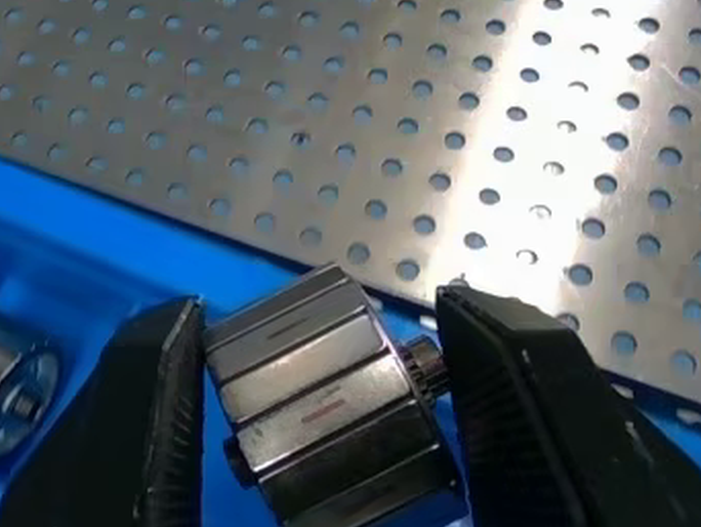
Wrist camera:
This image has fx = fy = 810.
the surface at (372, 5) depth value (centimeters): 27.7
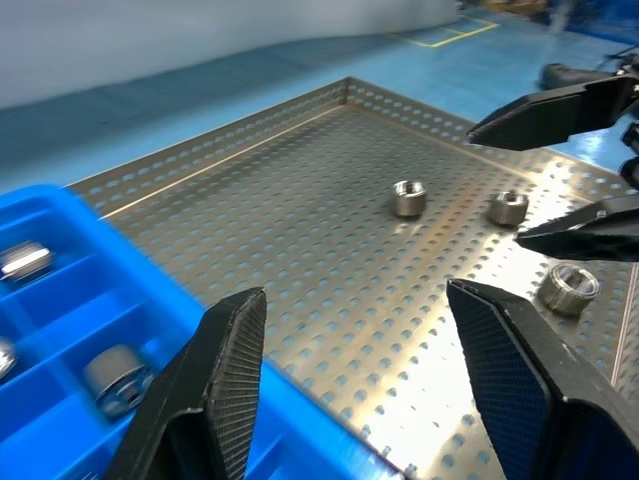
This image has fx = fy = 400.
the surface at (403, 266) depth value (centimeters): 33.6
